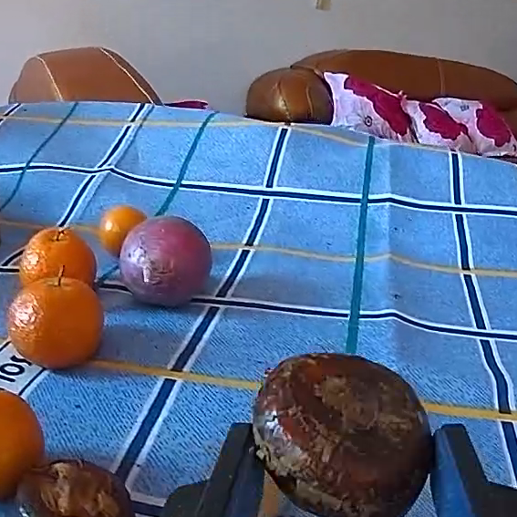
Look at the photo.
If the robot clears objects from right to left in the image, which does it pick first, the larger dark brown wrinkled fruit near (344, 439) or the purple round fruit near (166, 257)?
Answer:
The larger dark brown wrinkled fruit.
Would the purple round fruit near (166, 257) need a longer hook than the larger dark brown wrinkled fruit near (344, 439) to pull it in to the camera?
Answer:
Yes.
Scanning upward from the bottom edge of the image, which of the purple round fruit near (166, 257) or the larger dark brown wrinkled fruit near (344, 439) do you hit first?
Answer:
The larger dark brown wrinkled fruit.
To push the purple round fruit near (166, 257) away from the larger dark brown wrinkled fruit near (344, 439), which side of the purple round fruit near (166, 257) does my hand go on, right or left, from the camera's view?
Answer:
Right.
